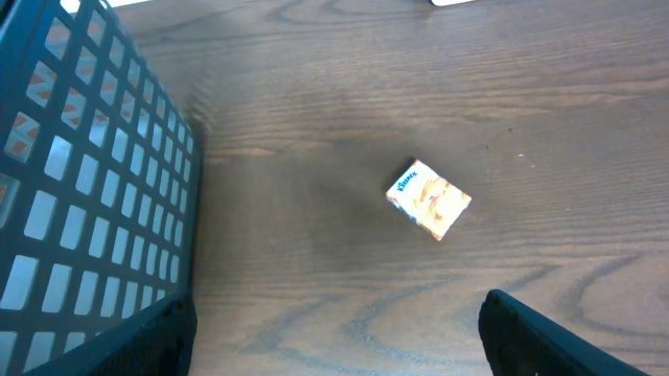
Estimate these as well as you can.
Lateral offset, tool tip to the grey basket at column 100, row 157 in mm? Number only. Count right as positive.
-166
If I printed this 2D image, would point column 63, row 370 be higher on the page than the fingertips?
no
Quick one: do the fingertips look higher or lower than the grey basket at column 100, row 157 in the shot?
lower
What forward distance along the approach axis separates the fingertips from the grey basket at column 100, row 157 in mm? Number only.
152
